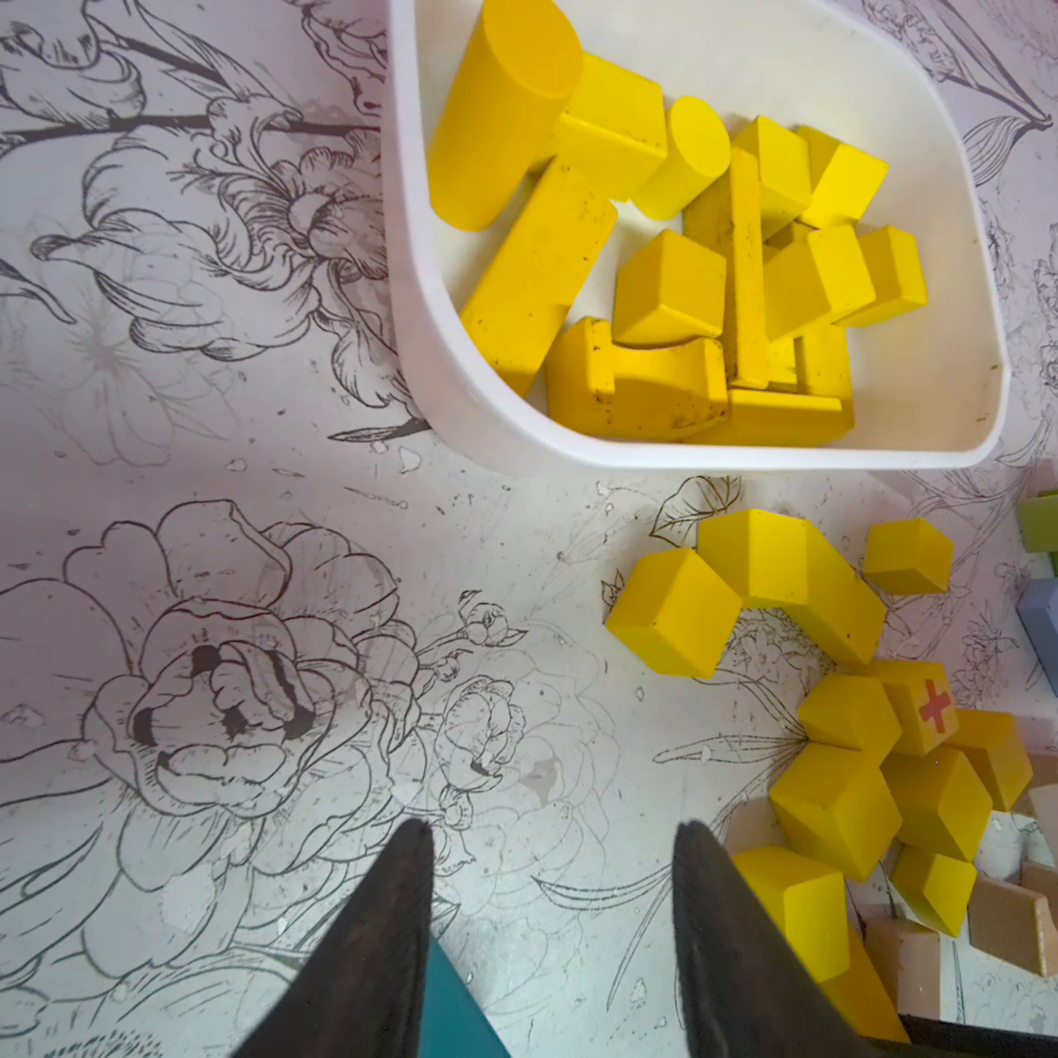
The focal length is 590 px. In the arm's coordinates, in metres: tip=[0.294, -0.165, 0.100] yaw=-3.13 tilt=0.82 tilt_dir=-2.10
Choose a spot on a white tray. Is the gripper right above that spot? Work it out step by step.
White tray: pixel (789, 60)
Where the gripper would land: (408, 766)
Error right in the picture: about 0.119 m
Error up in the picture: about 0.236 m
Picture right, in the arm's axes = (cos(yaw), sin(yaw)) = (cos(-3.13), sin(-3.13)) = (-1.000, -0.012)
Picture up, in the arm's axes = (-sin(yaw), cos(yaw)) = (0.012, -1.000)
Move = error right * picture right + error up * picture up = 0.119 * (-1.000, -0.012) + 0.236 * (0.012, -1.000) = (-0.116, -0.237) m
New position = tip + move = (0.294, -0.165) + (-0.116, -0.237) = (0.178, -0.402) m
Length of the move = sqrt((-0.116)^2 + (-0.237)^2) = 0.264 m
Lined up (within 0.02 m)? 0.264 >= 0.02, so no
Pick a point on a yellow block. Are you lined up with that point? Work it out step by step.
Yellow block: pixel (518, 75)
Where the gripper would land: (408, 766)
Error right in the picture: about 0.003 m
Error up in the picture: about 0.164 m
Picture right, in the arm's axes = (cos(yaw), sin(yaw)) = (cos(-3.13), sin(-3.13)) = (-1.000, -0.012)
Picture up, in the arm's axes = (-sin(yaw), cos(yaw)) = (0.012, -1.000)
Move = error right * picture right + error up * picture up = 0.003 * (-1.000, -0.012) + 0.164 * (0.012, -1.000) = (-0.001, -0.164) m
New position = tip + move = (0.294, -0.165) + (-0.001, -0.164) = (0.293, -0.329) m
Length of the move = sqrt((-0.001)^2 + (-0.164)^2) = 0.164 m
Lined up (within 0.02 m)? 0.164 >= 0.02, so no
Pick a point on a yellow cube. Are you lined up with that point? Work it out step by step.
Yellow cube: pixel (671, 619)
Where the gripper would land: (408, 766)
Error right in the picture: about 0.073 m
Error up in the picture: about 0.039 m
Picture right, in the arm's axes = (cos(yaw), sin(yaw)) = (cos(-3.13), sin(-3.13)) = (-1.000, -0.012)
Picture up, in the arm's axes = (-sin(yaw), cos(yaw)) = (0.012, -1.000)
Move = error right * picture right + error up * picture up = 0.073 * (-1.000, -0.012) + 0.039 * (0.012, -1.000) = (-0.073, -0.040) m
New position = tip + move = (0.294, -0.165) + (-0.073, -0.040) = (0.221, -0.205) m
Length of the move = sqrt((-0.073)^2 + (-0.040)^2) = 0.083 m
Lined up (within 0.02 m)? 0.083 >= 0.02, so no
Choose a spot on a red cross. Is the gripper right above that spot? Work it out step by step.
Red cross: pixel (935, 707)
Where the gripper would land: (408, 766)
Error right in the picture: about 0.209 m
Error up in the picture: about 0.009 m
Picture right, in the arm's axes = (cos(yaw), sin(yaw)) = (cos(-3.13), sin(-3.13)) = (-1.000, -0.012)
Picture up, in the arm's axes = (-sin(yaw), cos(yaw)) = (0.012, -1.000)
Move = error right * picture right + error up * picture up = 0.209 * (-1.000, -0.012) + 0.009 * (0.012, -1.000) = (-0.209, -0.012) m
New position = tip + move = (0.294, -0.165) + (-0.209, -0.012) = (0.085, -0.177) m
Length of the move = sqrt((-0.209)^2 + (-0.012)^2) = 0.209 m
Lined up (within 0.02 m)? 0.209 >= 0.02, so no
